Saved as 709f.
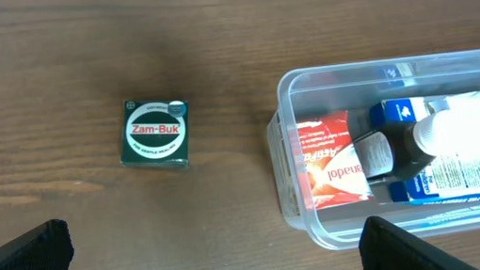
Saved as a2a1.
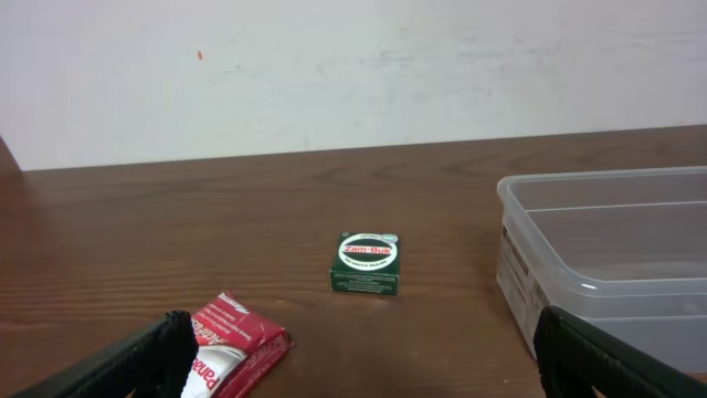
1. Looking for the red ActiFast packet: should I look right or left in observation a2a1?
left
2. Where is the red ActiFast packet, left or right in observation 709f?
right
